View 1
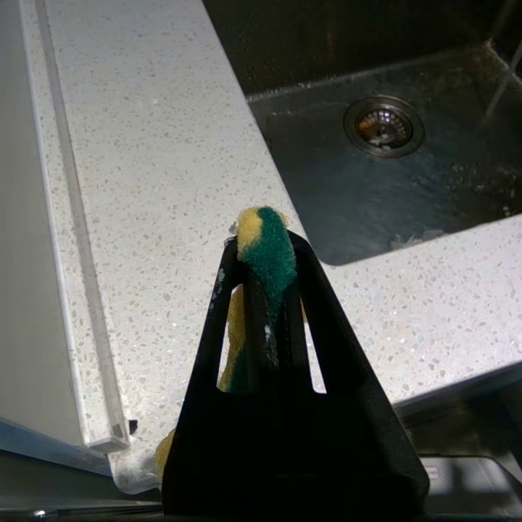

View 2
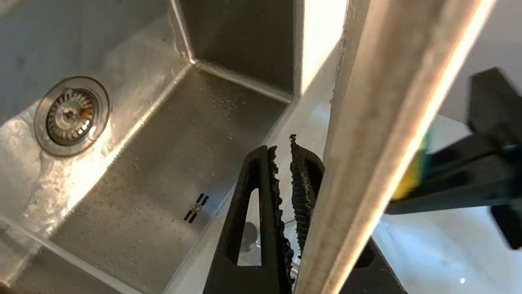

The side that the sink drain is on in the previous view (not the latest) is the right.
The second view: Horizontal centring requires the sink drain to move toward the right.
